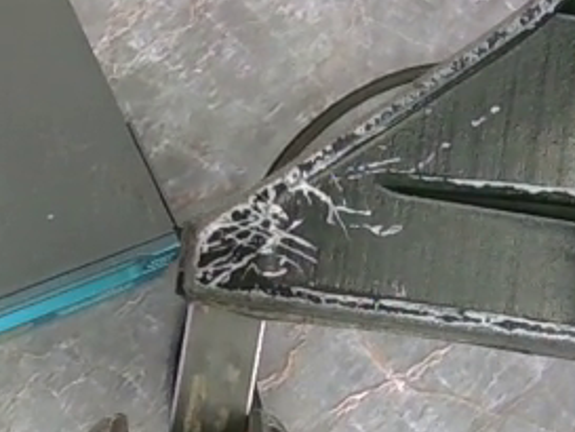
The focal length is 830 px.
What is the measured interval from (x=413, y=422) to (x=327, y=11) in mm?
182

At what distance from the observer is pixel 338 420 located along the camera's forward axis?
1.028 feet

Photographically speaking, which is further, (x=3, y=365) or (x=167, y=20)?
(x=167, y=20)

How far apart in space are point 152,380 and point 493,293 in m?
0.18

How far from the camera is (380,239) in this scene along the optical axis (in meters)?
0.14

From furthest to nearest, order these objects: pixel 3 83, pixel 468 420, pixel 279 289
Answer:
pixel 468 420 → pixel 3 83 → pixel 279 289

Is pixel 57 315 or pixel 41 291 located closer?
pixel 41 291

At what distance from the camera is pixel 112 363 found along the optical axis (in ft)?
0.96

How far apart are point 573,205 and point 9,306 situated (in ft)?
0.57

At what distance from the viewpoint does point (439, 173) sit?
0.14 metres

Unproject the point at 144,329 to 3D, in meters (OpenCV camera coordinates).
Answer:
(-0.053, 0.042, 0.301)

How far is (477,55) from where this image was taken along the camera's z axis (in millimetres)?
141

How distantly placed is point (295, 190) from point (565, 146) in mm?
45

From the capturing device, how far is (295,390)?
0.31m

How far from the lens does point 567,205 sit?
139 mm

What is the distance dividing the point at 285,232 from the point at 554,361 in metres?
0.25

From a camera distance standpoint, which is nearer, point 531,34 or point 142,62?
point 531,34

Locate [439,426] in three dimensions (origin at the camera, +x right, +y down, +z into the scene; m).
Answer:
(0.060, 0.084, 0.327)

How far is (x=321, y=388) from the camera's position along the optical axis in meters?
0.32

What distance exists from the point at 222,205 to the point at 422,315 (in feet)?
0.66

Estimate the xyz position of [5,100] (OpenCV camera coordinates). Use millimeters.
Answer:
(-93, -38, 270)

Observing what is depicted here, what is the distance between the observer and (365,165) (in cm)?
14.1

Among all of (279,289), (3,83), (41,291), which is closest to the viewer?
(279,289)
